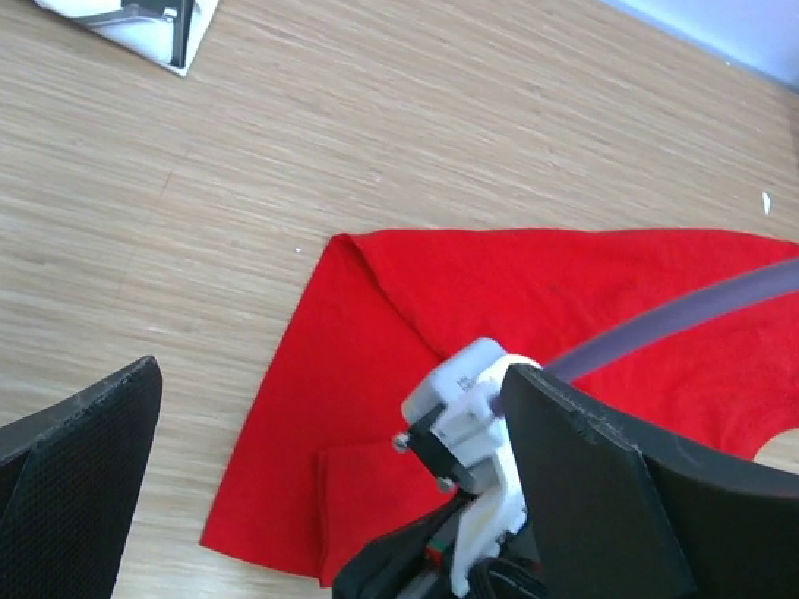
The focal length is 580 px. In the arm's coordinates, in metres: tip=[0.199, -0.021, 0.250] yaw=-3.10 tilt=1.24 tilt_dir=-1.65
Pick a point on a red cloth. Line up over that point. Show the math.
Red cloth: pixel (316, 484)
Where the gripper would land: (215, 451)
Offset right in the image: about 0.067 m
Offset up in the image: about -0.019 m
Image right, in the arm's axes = (cos(yaw), sin(yaw)) = (cos(-3.10), sin(-3.10)) = (-0.999, -0.042)
Image up, in the arm's axes = (-sin(yaw), cos(yaw)) = (0.042, -0.999)
Move = offset right * image right + offset up * image up = 0.067 * (-0.999, -0.042) + (-0.019) * (0.042, -0.999) = (-0.068, 0.016) m
Target = tip + move = (0.199, -0.021) + (-0.068, 0.016) = (0.131, -0.005) m
Distance to move = sqrt((-0.068)^2 + 0.016^2) = 0.070 m
Already lined up (within 0.02 m)? 0.070 >= 0.02, so no
